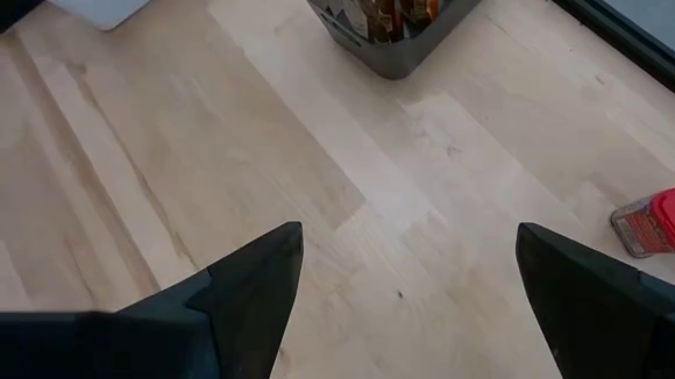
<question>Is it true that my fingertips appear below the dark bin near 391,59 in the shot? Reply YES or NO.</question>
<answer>YES</answer>
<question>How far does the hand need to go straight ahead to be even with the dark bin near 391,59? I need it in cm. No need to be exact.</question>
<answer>29 centimetres</answer>
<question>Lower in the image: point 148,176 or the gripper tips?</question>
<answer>the gripper tips</answer>
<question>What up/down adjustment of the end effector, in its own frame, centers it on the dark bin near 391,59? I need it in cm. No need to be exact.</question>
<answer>3 centimetres up</answer>
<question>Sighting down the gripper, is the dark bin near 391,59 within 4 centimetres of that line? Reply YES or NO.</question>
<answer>YES</answer>
